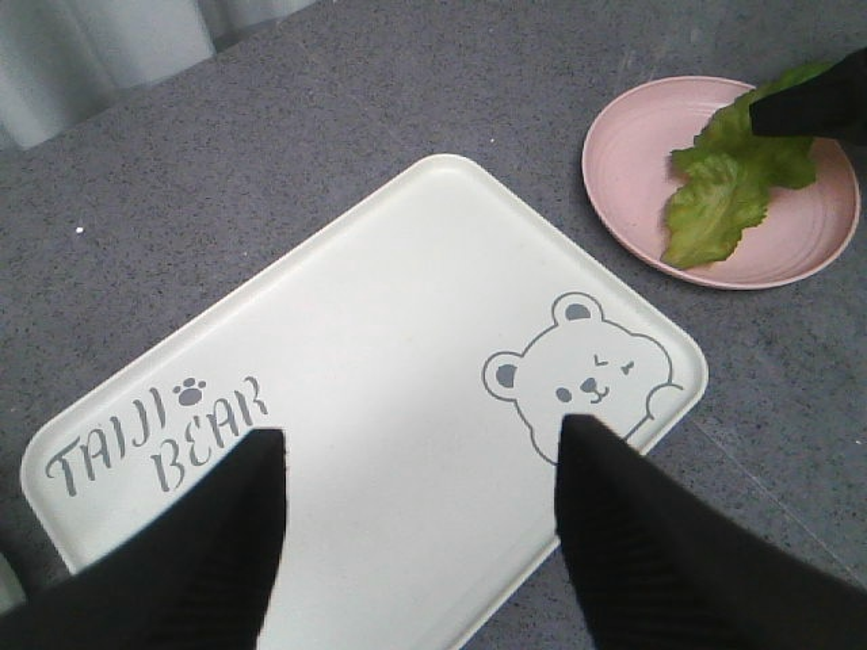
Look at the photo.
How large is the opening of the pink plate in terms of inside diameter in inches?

7 inches.

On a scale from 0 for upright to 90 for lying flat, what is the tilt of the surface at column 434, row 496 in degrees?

90°.

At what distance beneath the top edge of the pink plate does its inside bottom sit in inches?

1 inch.

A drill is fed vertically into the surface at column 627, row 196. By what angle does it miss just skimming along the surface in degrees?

83°.

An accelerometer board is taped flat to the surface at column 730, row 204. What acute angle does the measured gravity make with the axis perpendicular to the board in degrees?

11°.

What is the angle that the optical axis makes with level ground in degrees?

63°.

